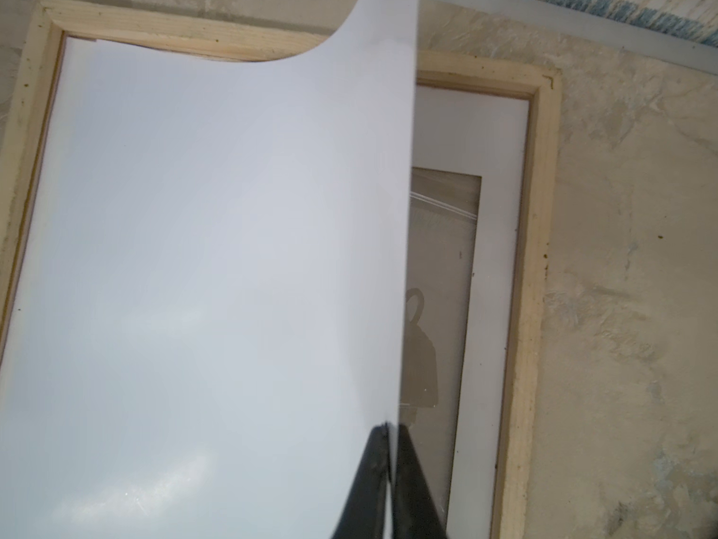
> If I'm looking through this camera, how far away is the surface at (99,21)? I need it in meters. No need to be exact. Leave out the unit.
0.22
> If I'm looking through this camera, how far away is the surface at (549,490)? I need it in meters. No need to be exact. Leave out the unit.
0.19
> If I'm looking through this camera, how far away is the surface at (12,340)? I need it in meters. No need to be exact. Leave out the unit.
0.21
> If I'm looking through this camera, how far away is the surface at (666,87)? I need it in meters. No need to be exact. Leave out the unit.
0.20
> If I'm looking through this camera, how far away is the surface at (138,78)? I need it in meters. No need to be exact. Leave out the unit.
0.23
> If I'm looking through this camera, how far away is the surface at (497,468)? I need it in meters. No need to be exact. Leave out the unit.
0.19
